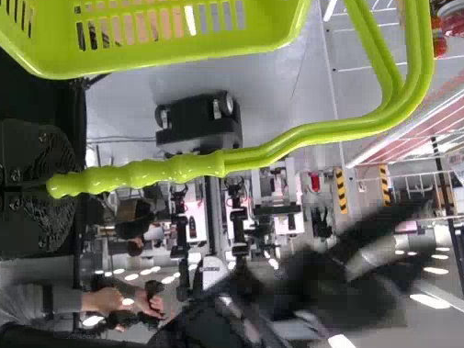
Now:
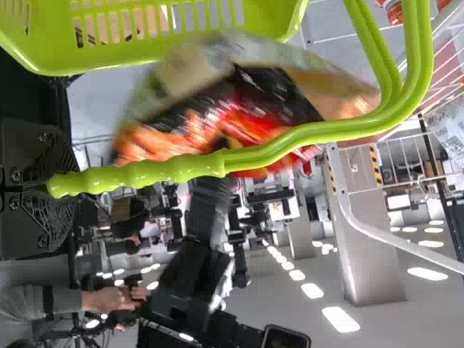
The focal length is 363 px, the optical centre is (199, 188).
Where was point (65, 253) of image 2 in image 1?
[71, 253]
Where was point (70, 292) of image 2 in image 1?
[70, 292]
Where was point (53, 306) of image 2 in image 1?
[53, 305]
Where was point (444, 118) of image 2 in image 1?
out of view
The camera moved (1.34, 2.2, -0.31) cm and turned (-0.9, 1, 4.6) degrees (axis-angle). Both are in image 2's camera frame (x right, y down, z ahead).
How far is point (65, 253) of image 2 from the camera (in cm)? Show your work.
Same point in image 1: (71, 253)
Lens distortion: small
Corrected for the turn = (71, 253) rotated by (0.9, -1, -4.6) degrees = (70, 258)
Shift in x = 70 - 65 = 5 px, too small to triangulate
Depth ≈ 113.9 cm
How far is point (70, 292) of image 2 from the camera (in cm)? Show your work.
Same point in image 1: (70, 292)
Lens distortion: small
Corrected for the turn = (70, 292) rotated by (0.9, -1, -4.6) degrees = (72, 297)
Shift in y = 297 - 292 = 5 px, too small to triangulate
Depth ≈ 116.9 cm
